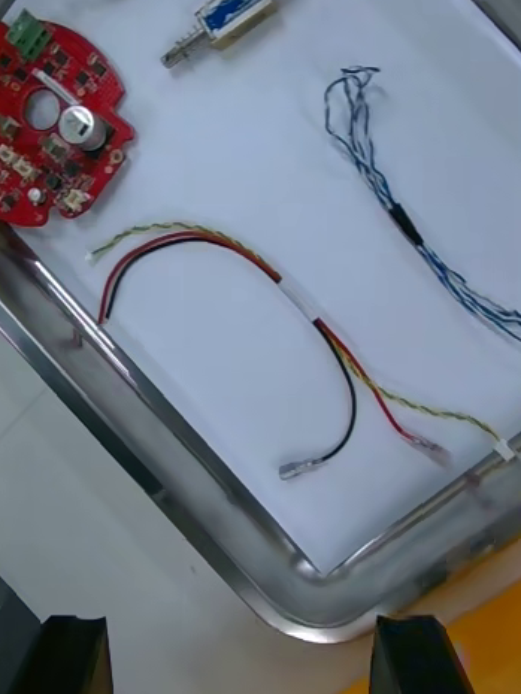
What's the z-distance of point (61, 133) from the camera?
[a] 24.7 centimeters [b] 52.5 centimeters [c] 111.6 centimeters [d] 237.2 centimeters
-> [a] 24.7 centimeters
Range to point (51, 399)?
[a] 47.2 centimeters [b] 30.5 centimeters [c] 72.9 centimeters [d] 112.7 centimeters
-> [b] 30.5 centimeters
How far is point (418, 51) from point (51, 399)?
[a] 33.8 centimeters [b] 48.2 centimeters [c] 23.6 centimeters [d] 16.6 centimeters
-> [c] 23.6 centimeters
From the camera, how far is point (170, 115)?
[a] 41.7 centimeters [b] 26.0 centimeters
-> [b] 26.0 centimeters
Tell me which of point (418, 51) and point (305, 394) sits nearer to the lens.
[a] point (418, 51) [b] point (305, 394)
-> [a] point (418, 51)
